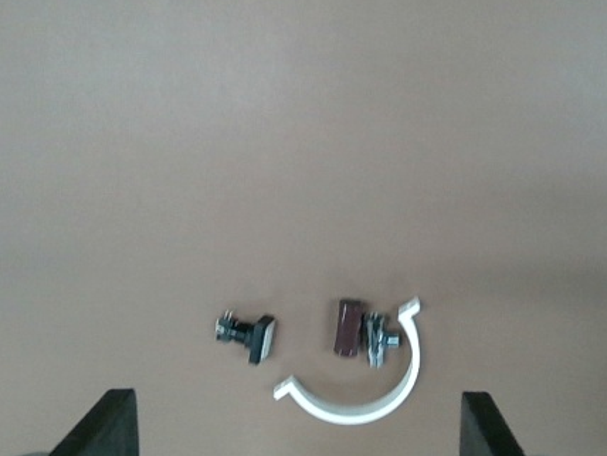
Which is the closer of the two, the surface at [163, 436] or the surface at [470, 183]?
The surface at [470, 183].
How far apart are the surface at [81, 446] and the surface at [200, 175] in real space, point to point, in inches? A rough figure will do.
20 inches.
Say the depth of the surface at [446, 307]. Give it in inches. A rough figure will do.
24 inches.
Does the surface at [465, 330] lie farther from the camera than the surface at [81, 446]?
Yes.
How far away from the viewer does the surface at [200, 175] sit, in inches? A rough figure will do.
25 inches.
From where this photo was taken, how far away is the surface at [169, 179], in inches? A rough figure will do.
25 inches.
